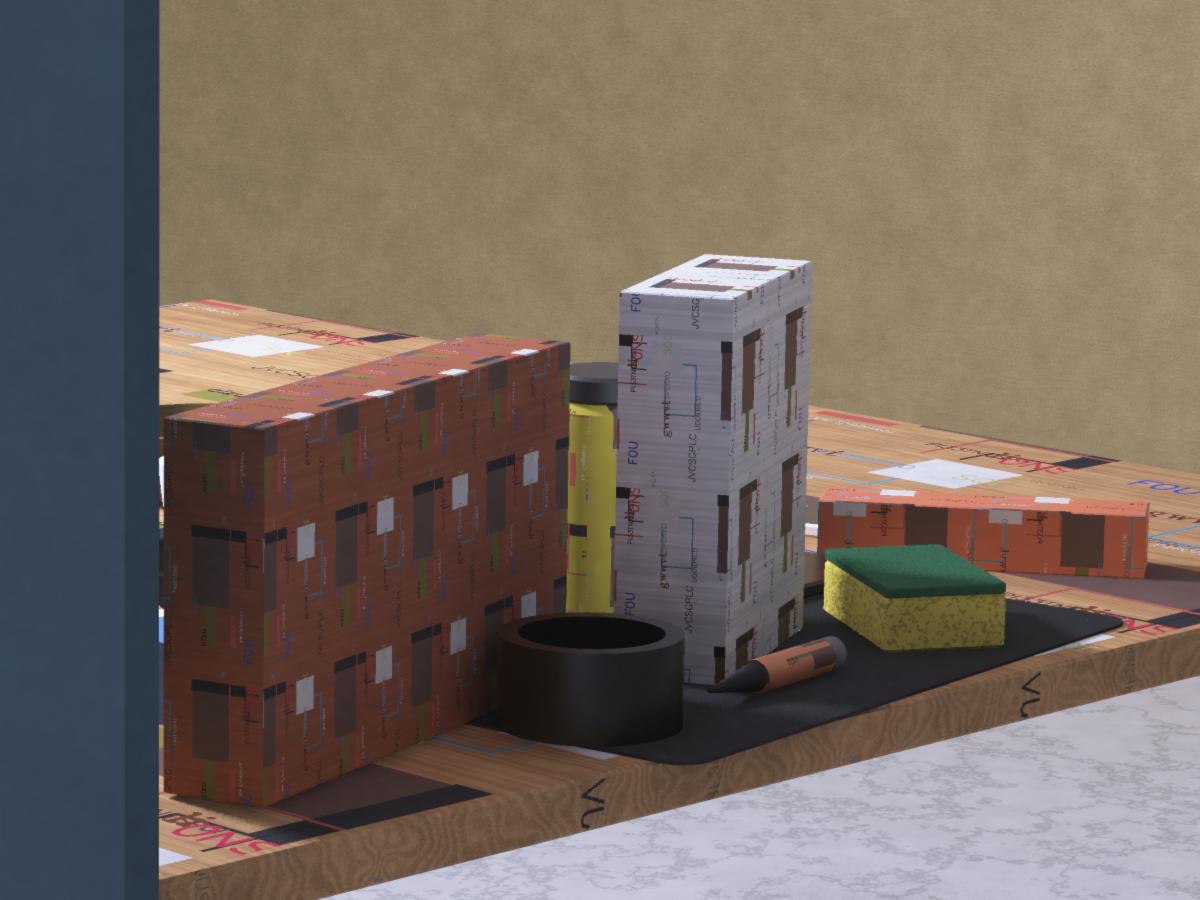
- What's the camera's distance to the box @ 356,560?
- 2.26 metres.
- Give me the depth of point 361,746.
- 2.28 metres.
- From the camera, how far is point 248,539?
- 2.18 metres.
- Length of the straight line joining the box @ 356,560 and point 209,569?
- 0.09 metres.
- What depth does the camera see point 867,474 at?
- 3.08 metres.
